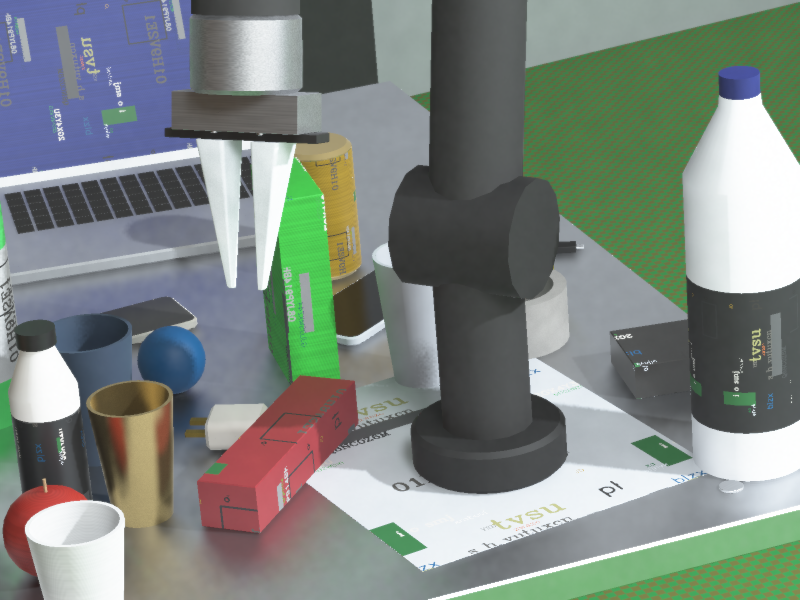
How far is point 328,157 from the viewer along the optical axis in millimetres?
2556

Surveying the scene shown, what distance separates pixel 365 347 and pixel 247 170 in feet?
1.430

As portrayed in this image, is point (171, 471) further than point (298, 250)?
No

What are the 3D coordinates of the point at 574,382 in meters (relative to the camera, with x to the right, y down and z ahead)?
(0.143, 0.068, 2.364)

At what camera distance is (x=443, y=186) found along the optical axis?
2.136 metres

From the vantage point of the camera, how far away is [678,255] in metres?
4.482

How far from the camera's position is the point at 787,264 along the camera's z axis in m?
2.120

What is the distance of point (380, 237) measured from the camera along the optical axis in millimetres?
2691

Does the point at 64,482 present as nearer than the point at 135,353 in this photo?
Yes

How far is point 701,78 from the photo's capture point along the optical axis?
5240 mm

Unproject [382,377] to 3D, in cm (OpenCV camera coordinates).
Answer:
(-1.5, 6.5, 240.3)

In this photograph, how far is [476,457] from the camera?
2178 millimetres

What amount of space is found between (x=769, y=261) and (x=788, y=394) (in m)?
0.113

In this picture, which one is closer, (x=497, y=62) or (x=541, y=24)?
(x=497, y=62)

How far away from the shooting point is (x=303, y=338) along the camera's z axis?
2374mm

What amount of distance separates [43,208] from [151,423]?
2.265 ft
